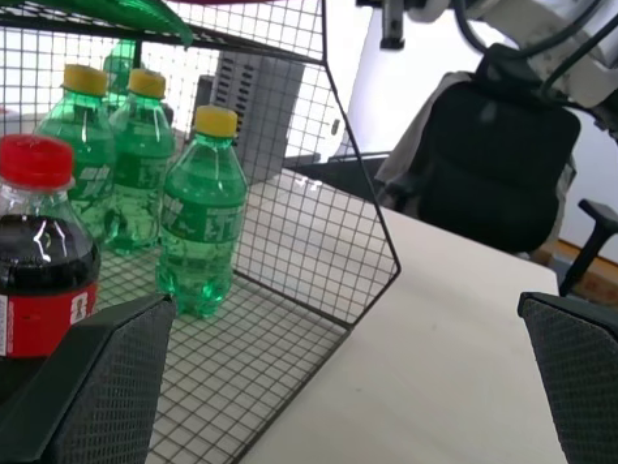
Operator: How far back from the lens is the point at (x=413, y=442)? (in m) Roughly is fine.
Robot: 0.34m.
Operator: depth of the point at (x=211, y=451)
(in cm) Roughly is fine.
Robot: Its depth is about 28cm.
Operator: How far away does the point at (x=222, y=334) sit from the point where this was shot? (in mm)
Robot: Approximately 390mm.
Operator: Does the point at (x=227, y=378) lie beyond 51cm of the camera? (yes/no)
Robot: no
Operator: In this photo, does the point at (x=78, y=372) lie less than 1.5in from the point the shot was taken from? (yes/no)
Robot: no
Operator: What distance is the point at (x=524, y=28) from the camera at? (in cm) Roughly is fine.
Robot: Roughly 33cm from the viewpoint.
